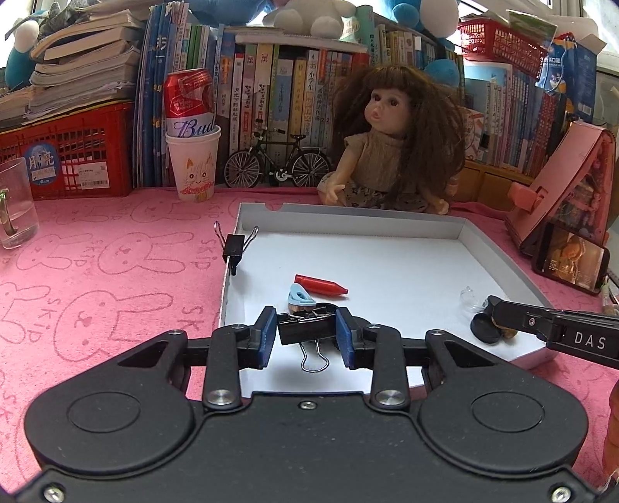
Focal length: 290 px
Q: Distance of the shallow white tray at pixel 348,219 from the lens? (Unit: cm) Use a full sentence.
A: The picture puts the shallow white tray at pixel 348,219 at a depth of 33.6cm.
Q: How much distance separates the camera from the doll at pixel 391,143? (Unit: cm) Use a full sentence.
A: Seen from the camera, the doll at pixel 391,143 lies at a depth of 36.7cm.
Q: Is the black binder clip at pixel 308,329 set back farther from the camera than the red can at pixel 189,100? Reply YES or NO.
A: NO
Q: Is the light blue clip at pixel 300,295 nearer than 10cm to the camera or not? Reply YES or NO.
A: NO
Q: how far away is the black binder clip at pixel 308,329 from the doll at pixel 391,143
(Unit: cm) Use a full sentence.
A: Between the doll at pixel 391,143 and the black binder clip at pixel 308,329, the distance is 30.6cm.
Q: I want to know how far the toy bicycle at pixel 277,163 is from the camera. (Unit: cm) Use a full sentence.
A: The camera sees the toy bicycle at pixel 277,163 at a depth of 44.9cm.
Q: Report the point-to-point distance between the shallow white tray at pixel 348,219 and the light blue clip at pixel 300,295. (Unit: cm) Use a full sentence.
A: The 3D distance between the shallow white tray at pixel 348,219 and the light blue clip at pixel 300,295 comes to 14.4cm.
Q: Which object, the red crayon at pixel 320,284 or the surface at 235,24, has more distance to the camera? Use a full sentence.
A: Given the red crayon at pixel 320,284 and the surface at 235,24, the farther one from the lens is the surface at 235,24.
